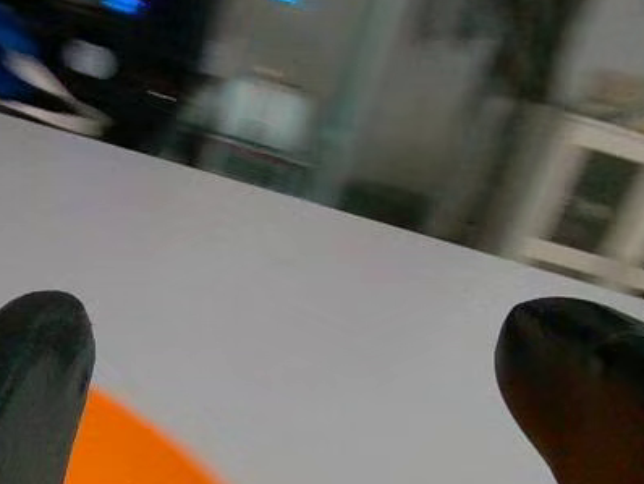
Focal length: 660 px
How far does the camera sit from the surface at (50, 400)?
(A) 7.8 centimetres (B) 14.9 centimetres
(A) 7.8 centimetres
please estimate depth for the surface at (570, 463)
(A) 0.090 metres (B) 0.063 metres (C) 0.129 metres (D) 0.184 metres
(A) 0.090 metres
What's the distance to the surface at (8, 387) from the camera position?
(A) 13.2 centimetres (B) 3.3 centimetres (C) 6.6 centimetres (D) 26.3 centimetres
(C) 6.6 centimetres
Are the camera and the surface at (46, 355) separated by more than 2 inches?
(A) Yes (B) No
(A) Yes
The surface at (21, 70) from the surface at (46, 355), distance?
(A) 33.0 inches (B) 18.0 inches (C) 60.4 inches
(A) 33.0 inches
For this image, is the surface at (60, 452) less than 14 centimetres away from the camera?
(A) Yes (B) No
(A) Yes
